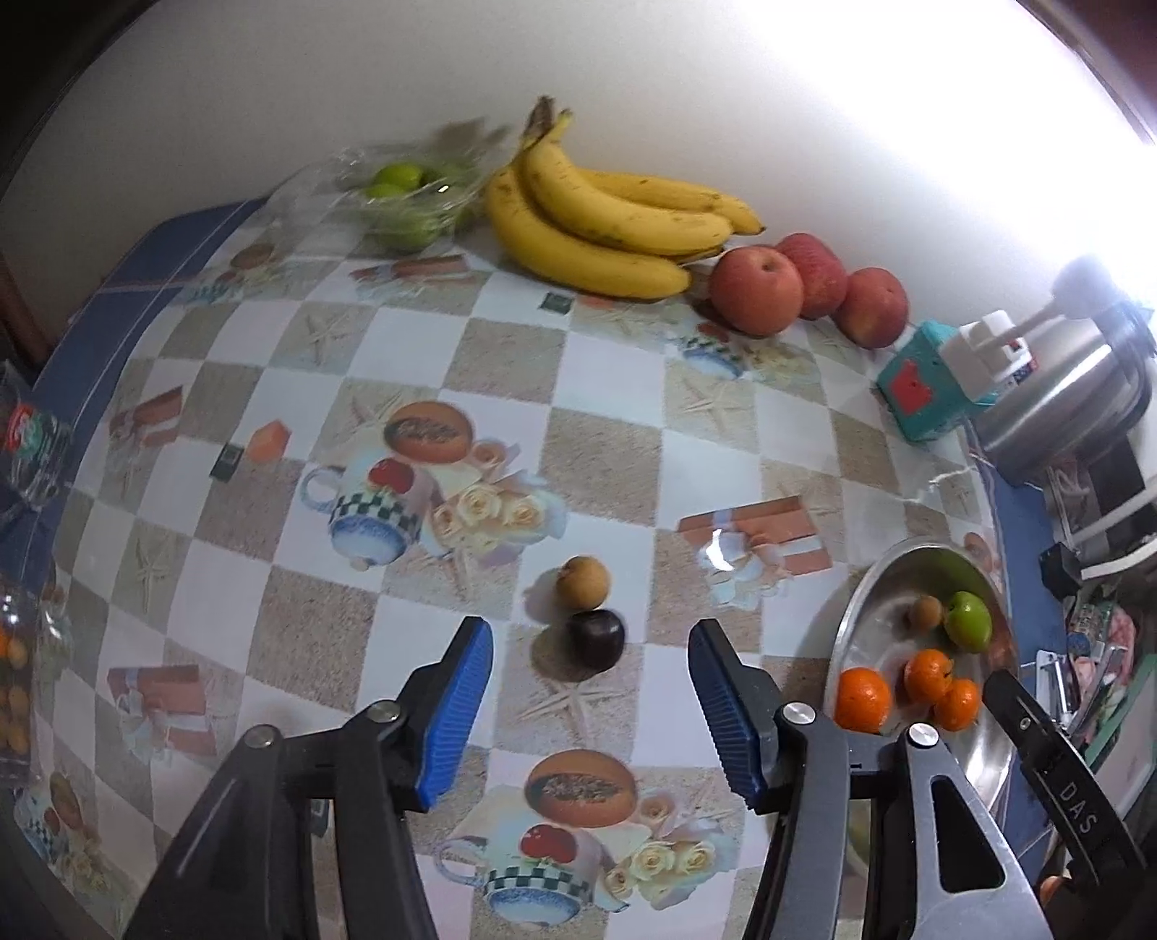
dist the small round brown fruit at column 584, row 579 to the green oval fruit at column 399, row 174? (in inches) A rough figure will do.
15 inches
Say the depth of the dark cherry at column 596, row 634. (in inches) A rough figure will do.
7 inches
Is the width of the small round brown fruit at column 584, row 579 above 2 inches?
nope
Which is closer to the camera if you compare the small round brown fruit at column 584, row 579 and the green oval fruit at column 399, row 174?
the small round brown fruit
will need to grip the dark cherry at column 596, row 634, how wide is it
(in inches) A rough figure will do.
1 inch
